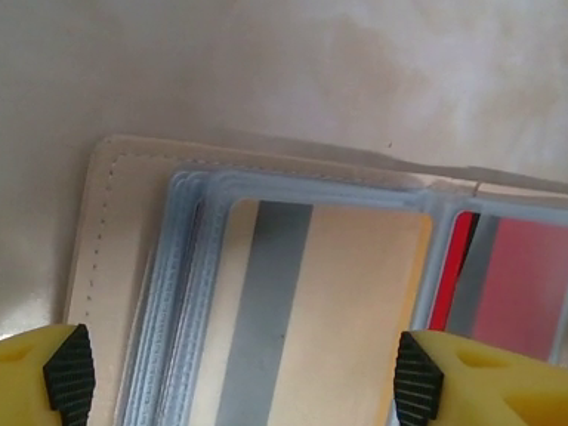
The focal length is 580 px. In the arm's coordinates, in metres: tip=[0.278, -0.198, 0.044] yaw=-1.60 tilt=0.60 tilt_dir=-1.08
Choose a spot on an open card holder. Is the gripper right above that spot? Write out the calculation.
Open card holder: at (110, 228)
Where the gripper would land: (183, 301)
Gap right in the picture ≈ -0.011 m
Gap up in the picture ≈ 0.015 m
Picture right, in the arm's axes = (cos(yaw), sin(yaw)) = (cos(-1.60), sin(-1.60)) = (-0.029, -1.000)
Picture up, in the arm's axes = (-sin(yaw), cos(yaw)) = (1.000, -0.029)
Move = gap right × picture right + gap up × picture up = -0.011 × (-0.029, -1.000) + 0.015 × (1.000, -0.029) = (0.015, 0.011) m
Goal = tip + move = (0.278, -0.198) + (0.015, 0.011) = (0.293, -0.187) m
Length of the move = √(0.015² + 0.011²) = 0.019 m
Lined up (within 0.02 m)? 0.019 < 0.02, so yes
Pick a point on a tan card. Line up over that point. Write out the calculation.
Tan card: at (346, 332)
Where the gripper would land: (183, 301)
Gap right in the picture ≈ 0.041 m
Gap up in the picture ≈ -0.016 m
Picture right, in the arm's axes = (cos(yaw), sin(yaw)) = (cos(-1.60), sin(-1.60)) = (-0.029, -1.000)
Picture up, in the arm's axes = (-sin(yaw), cos(yaw)) = (1.000, -0.029)
Move = gap right × picture right + gap up × picture up = 0.041 × (-0.029, -1.000) + (-0.016) × (1.000, -0.029) = (-0.017, -0.041) m
Goal = tip + move = (0.278, -0.198) + (-0.017, -0.041) = (0.261, -0.239) m
Length of the move = √((-0.017)² + (-0.041)²) = 0.044 m
Lined up before moving (within 0.02 m)? 0.044 ≥ 0.02, so no
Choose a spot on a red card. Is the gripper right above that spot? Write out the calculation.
Red card: at (524, 280)
Where the gripper would land: (183, 301)
Gap right in the picture ≈ 0.103 m
Gap up in the picture ≈ -0.015 m (measured parallel to the ground, though from here the point appears above the landing spot)
Picture right, in the arm's axes = (cos(yaw), sin(yaw)) = (cos(-1.60), sin(-1.60)) = (-0.029, -1.000)
Picture up, in the arm's axes = (-sin(yaw), cos(yaw)) = (1.000, -0.029)
Move = gap right × picture right + gap up × picture up = 0.103 × (-0.029, -1.000) + (-0.015) × (1.000, -0.029) = (-0.018, -0.103) m
Goal = tip + move = (0.278, -0.198) + (-0.018, -0.103) = (0.260, -0.301) m
Length of the move = √((-0.018)² + (-0.103)²) = 0.105 m
Lined up (within 0.02 m)? 0.105 ≥ 0.02, so no
